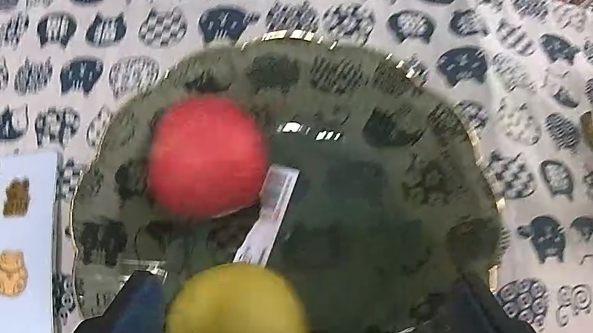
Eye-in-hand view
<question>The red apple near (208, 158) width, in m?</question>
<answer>It's about 0.069m across.</answer>
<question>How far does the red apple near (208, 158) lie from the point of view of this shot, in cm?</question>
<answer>Somewhere near 22.9cm.</answer>
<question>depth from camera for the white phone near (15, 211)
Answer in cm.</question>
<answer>Approximately 25.9cm.</answer>
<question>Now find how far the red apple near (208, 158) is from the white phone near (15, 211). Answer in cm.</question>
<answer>Estimated: 16.6cm.</answer>
